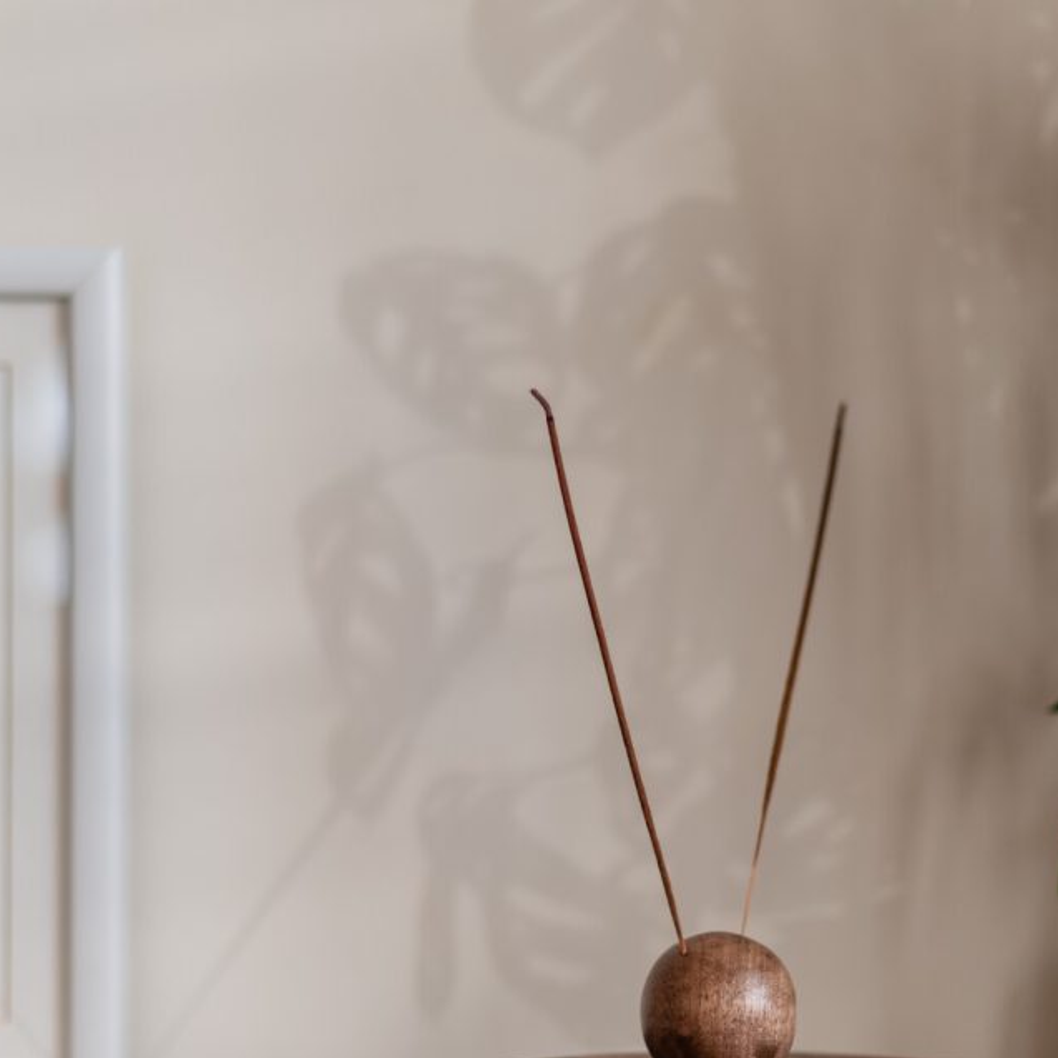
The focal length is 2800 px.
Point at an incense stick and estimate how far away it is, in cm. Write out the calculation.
Location: (610, 675)
Endpoints: (533, 389), (681, 950)
Size in the image = √((681 − 533)² + (950 − 389)²) = 580 px
True size ≈ 19.5 cm
Distance = focal length × true size ÷ size in the image = 2800 × 19.5 ÷ 580 = 94.1 cm
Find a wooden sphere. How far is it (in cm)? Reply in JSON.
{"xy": [718, 1010], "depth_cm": 89.6}
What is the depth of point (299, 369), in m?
1.103
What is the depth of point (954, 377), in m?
1.103
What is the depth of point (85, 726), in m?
1.080
